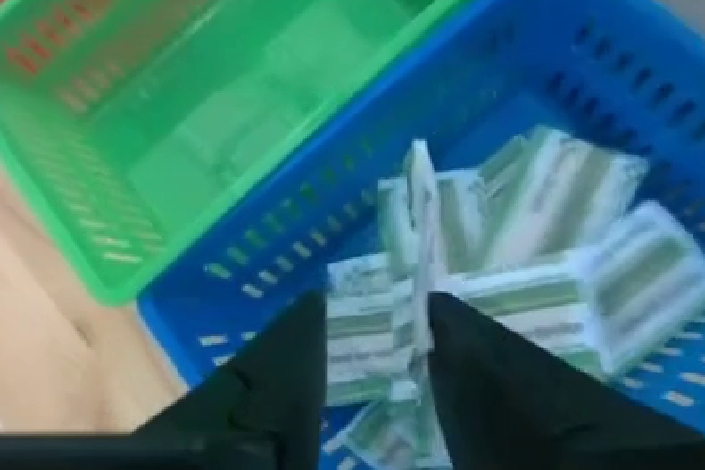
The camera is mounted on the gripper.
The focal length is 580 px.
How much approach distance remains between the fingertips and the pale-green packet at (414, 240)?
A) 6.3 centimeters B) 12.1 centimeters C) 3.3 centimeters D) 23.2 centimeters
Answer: A) 6.3 centimeters
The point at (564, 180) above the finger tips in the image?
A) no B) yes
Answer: B) yes
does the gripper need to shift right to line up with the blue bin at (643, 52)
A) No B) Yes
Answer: B) Yes
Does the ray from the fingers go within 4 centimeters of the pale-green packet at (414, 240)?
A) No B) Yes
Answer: B) Yes
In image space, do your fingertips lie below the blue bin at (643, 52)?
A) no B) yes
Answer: B) yes
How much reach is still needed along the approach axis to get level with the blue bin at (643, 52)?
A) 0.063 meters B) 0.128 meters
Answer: A) 0.063 meters
